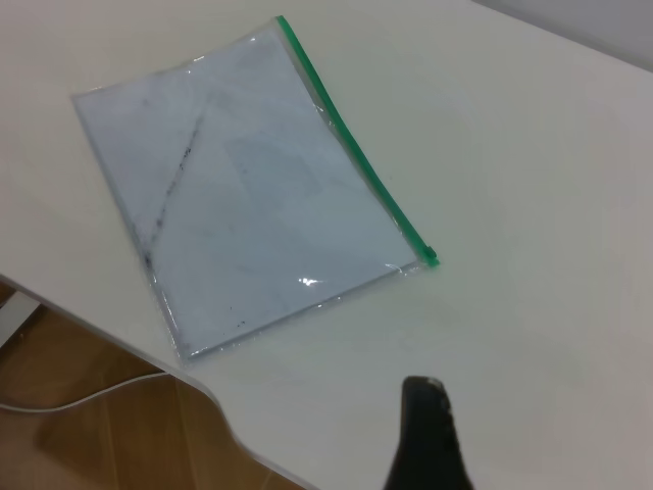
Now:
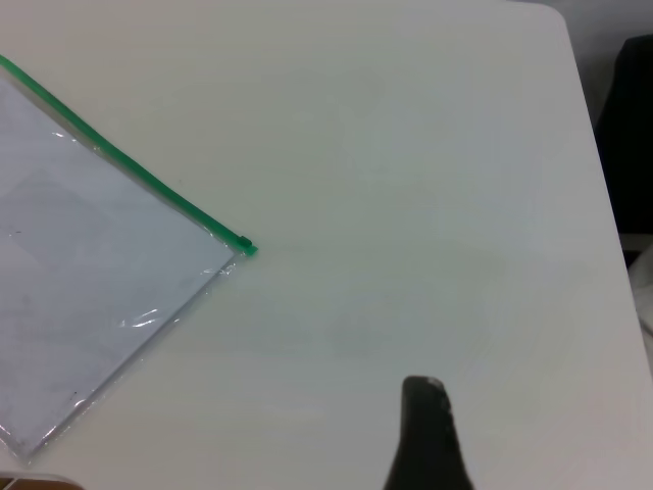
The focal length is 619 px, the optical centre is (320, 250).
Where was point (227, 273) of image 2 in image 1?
[404, 273]
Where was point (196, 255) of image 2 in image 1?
[382, 248]
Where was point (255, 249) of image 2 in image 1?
[437, 263]
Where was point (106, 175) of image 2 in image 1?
[331, 149]
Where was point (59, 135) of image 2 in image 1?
[306, 102]
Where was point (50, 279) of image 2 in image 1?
[256, 220]
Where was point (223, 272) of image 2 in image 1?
[402, 272]
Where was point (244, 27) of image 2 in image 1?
[500, 59]
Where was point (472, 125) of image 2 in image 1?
out of view
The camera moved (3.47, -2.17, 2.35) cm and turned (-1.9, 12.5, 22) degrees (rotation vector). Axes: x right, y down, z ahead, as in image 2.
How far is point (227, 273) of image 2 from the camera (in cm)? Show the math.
Same point in image 1: (404, 273)
Lens distortion: small
Without the rotation = (404, 273) rotated by (1.9, -12.5, -22) degrees = (270, 245)
Disparity in x = 270 - 227 = 43 px
Pixels from centre = 270 - 320 = -50 px
Depth = (focal length × move right - pixels from centre × move ahead) / disparity = (619 × 3.47 - (-50) × 2.35) / 43 = (2147.93 - (-117.5)) / 43 = 2265.43 / 43 = 52.7 cm
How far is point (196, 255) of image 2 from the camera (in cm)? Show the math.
Same point in image 1: (382, 248)
Lens distortion: small
Without the rotation = (382, 248) rotated by (1.9, -12.5, -22) degrees = (240, 230)
Disparity in x = 240 - 196 = 44 px
Pixels from centre = 240 - 320 = -80 px
Depth = (focal length × move right - pixels from centre × move ahead) / disparity = (619 × 3.47 - (-80) × 2.35) / 44 = (2147.93 - (-188)) / 44 = 2335.93 / 44 = 53.1 cm
